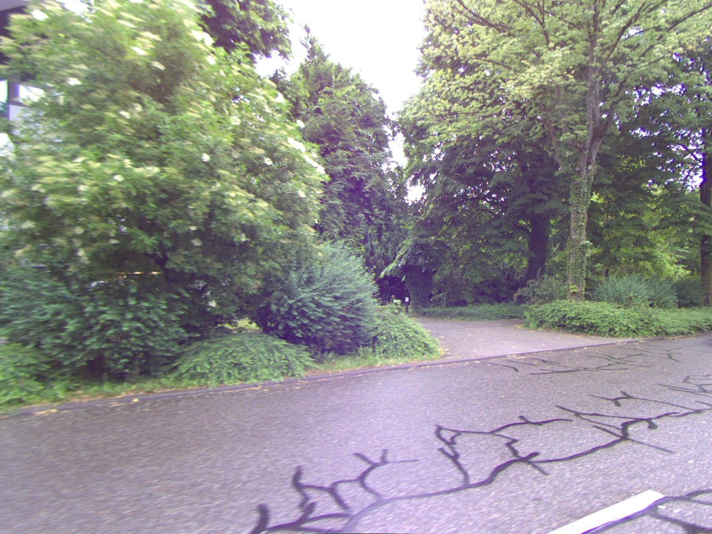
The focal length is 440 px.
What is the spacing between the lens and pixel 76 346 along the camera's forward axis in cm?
583

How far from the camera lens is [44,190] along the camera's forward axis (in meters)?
5.40

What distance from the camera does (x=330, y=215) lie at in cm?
1096

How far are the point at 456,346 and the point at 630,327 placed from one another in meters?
6.18

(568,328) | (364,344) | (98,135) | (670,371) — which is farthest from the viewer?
(568,328)

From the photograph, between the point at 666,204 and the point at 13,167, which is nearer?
the point at 13,167

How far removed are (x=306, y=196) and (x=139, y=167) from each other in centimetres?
254

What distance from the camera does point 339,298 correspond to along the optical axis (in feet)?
25.7

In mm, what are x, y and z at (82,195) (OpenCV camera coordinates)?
(-3050, -771, 4989)

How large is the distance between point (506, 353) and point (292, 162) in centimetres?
550

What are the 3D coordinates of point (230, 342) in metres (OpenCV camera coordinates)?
(-1.95, 1.13, 6.88)

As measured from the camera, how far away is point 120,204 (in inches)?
207

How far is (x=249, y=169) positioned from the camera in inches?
299

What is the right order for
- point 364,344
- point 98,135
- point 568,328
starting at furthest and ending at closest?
point 568,328 > point 364,344 > point 98,135

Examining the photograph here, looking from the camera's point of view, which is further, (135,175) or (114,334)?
(114,334)

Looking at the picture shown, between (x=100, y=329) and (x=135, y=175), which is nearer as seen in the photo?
(x=135, y=175)

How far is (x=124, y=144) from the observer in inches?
228

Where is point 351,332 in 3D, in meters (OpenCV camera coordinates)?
(-0.08, 1.22, 8.49)

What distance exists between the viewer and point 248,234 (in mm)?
7380

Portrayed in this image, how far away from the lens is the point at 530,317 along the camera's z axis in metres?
14.0

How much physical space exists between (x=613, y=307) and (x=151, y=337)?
12064 millimetres

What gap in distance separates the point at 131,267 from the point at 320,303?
2.97 m

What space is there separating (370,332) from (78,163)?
5608 mm
